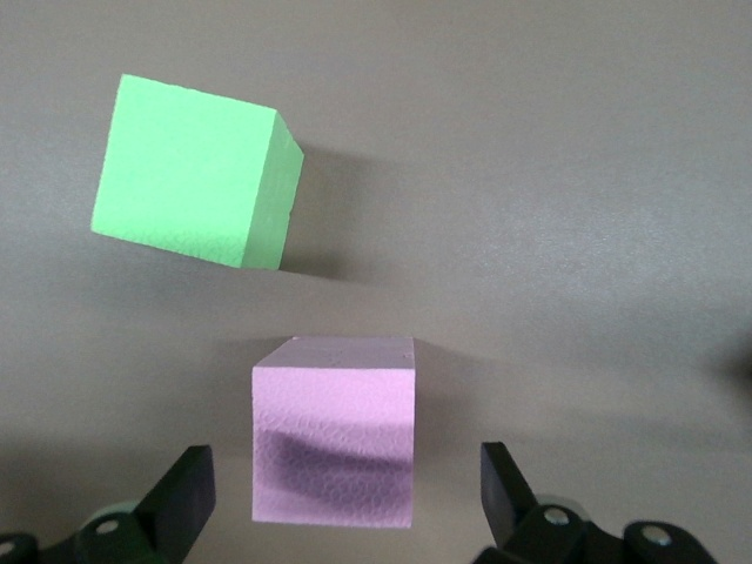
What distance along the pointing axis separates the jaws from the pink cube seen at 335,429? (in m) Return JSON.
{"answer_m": 0.008}
